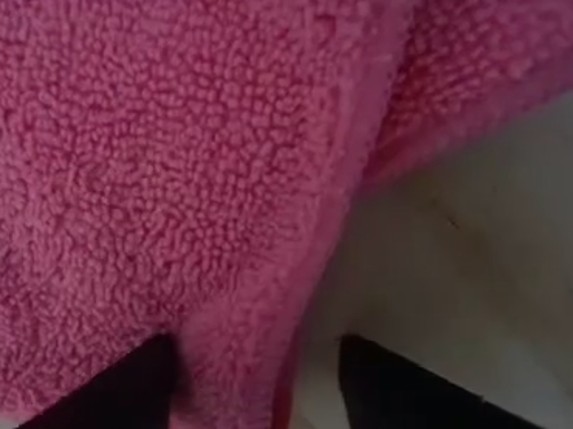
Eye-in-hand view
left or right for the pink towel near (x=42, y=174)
Left, that's it.

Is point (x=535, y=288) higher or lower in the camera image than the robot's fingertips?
Point (x=535, y=288) is higher in the camera image.

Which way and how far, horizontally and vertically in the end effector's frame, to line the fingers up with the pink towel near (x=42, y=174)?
Move 0.046 m to the left and 0.040 m up.

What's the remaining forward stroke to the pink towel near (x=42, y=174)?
0.006 m or so.

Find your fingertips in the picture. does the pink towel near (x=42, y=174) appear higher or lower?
The pink towel near (x=42, y=174) is higher in the picture.

